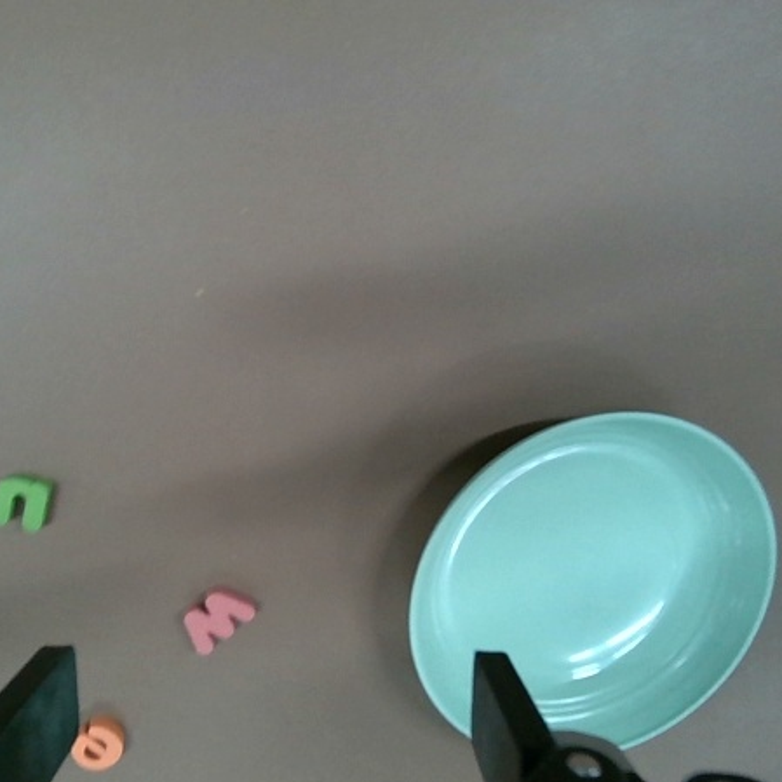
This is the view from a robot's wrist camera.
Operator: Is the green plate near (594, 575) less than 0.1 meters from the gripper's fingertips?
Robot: No.
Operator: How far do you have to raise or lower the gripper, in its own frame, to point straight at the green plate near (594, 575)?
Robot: Down: 0.046 meters.
